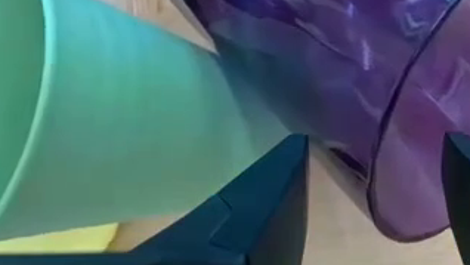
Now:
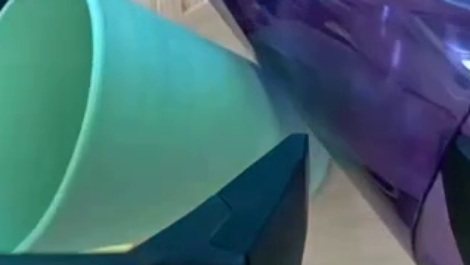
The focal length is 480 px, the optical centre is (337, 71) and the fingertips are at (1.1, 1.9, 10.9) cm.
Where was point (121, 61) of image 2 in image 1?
[75, 53]
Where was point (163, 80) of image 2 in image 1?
[118, 71]
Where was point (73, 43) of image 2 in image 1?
[34, 43]
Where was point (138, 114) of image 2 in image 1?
[93, 107]
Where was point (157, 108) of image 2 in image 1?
[114, 100]
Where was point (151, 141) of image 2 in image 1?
[106, 130]
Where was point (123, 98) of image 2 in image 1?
[76, 90]
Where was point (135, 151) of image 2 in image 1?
[90, 141]
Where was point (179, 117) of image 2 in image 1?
[135, 107]
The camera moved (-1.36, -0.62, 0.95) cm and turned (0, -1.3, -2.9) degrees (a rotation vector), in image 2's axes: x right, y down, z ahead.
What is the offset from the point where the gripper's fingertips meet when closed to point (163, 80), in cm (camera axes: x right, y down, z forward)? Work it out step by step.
Match in image 1: (118, 71)
Lens distortion: small
Without the rotation = (118, 71) rotated by (0, 1.3, 2.9) degrees = (131, 60)
Shift in x = 131 - 163 = -32 px
Pixels from centre = 131 - 337 = -206 px
Depth = (focal length × move right - pixels from centre × move ahead) / shift = (480 × (-1.36) - (-206) × 0.95) / (-32) = (-652.8 - (-195.7)) / (-32) = -457.1 / (-32) = 14.3 cm
Right of the camera = (x - centre x) × depth / focal length = (163 - 337) × 14.3 / 480 = -5.2 cm
Down from the camera = (y - centre y) × depth / focal length = (80 - 71) × 14.3 / 480 = 0.3 cm
From the fingertips = (right, down, depth) - fingertips = (-5.2, 0.3, 14.3) - (1.1, 1.9, 10.9) = (-6.3, -1.6, 3.4) cm
If I closed now, would that point be between the fingertips? no
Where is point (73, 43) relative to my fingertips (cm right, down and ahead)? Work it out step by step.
Match in image 1: (34, 43)
Lens distortion: small
Without the rotation = (34, 43) rotated by (0, 1.3, 2.9) degrees = (51, 29)
Shift in x = 51 - 73 = -22 px
Pixels from centre = 51 - 337 = -286 px
Depth = (focal length × move right - pixels from centre × move ahead) / shift = (480 × (-1.36) - (-286) × 0.95) / (-22) = (-652.8 - (-271.7)) / (-22) = -381.1 / (-22) = 17.3 cm
Right of the camera = (x - centre x) × depth / focal length = (73 - 337) × 17.3 / 480 = -9.5 cm
Down from the camera = (y - centre y) × depth / focal length = (43 - 71) × 17.3 / 480 = -1.0 cm
From the fingertips = (right, down, depth) - fingertips = (-9.5, -1.0, 17.3) - (1.1, 1.9, 10.9) = (-10.6, -2.9, 6.4) cm
If I closed now, would that point be between the fingertips? no
